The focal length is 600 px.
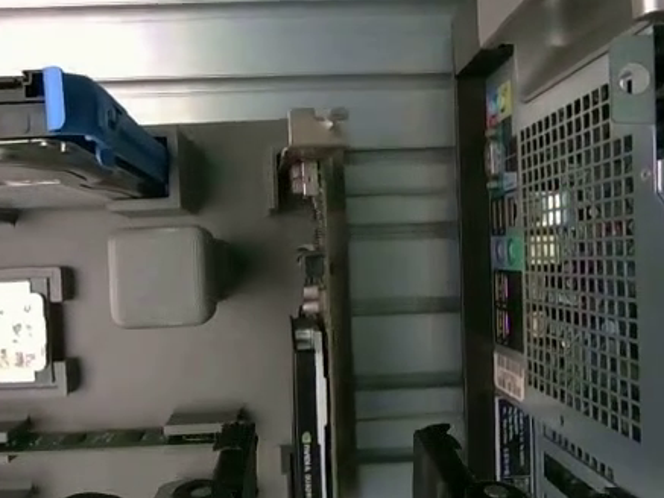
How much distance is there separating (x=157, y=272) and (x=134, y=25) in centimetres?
19.9

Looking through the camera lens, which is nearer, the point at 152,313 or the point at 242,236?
the point at 152,313

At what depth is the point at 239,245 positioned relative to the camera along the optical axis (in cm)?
30.8

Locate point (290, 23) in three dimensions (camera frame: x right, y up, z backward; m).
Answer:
(-0.022, 0.119, -0.316)

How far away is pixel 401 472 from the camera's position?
1.045ft

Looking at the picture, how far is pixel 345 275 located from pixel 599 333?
13.8 cm

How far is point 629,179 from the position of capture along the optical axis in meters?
0.18

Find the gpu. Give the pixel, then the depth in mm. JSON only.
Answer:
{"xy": [312, 416], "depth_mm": 235}

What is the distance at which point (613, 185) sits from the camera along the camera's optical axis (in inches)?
7.59

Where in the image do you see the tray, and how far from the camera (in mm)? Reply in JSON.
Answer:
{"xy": [123, 384], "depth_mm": 302}

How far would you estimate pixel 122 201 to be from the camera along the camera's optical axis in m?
0.27

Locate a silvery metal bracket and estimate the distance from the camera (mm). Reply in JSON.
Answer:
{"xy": [304, 128], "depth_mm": 190}

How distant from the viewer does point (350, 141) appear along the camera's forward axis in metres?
0.32

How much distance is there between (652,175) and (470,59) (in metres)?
0.13

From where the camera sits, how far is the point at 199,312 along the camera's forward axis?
6.62 inches

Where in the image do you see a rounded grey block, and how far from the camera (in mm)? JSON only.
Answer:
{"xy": [164, 277], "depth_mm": 167}

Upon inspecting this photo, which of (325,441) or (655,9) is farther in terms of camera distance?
(325,441)

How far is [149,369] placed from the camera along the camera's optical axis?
0.30m

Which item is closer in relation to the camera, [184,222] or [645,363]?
[645,363]

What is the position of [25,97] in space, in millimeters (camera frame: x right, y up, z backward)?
(-82, 41, -157)

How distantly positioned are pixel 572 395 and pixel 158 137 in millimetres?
202
